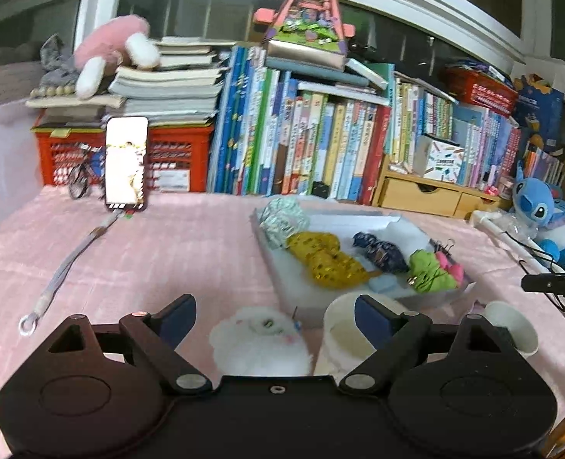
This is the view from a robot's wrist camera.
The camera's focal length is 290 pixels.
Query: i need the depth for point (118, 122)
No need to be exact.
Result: Approx. 39 centimeters.
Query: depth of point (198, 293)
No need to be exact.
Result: Approx. 31 centimeters.
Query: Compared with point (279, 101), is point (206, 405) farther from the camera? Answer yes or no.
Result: No.
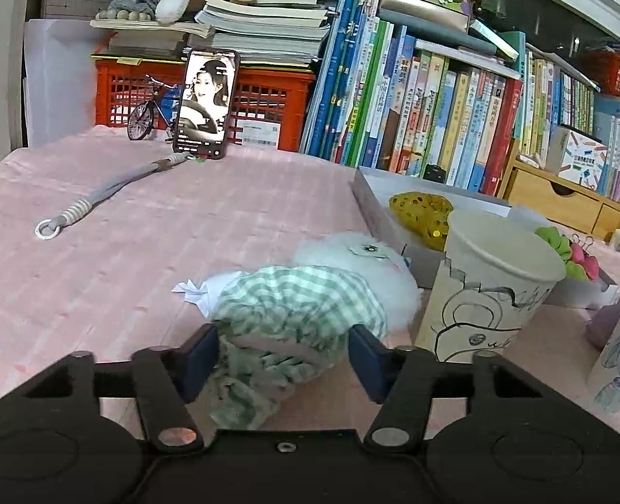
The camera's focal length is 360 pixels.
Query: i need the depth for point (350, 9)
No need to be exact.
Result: Approx. 46 centimeters.
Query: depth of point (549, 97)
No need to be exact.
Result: Approx. 54 centimeters.
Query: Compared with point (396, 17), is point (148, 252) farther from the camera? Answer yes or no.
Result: No.
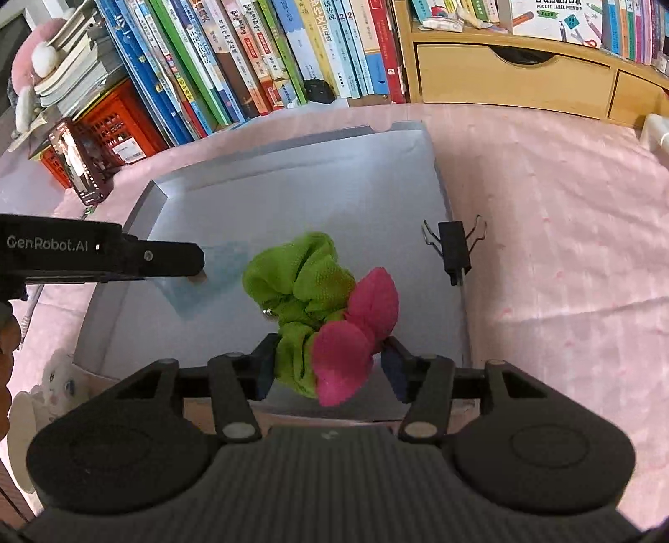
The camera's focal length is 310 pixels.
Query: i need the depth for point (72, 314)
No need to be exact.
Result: Approx. 27 centimeters.
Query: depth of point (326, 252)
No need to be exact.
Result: Approx. 15 centimeters.
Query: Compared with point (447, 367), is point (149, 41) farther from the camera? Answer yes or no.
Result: Yes.
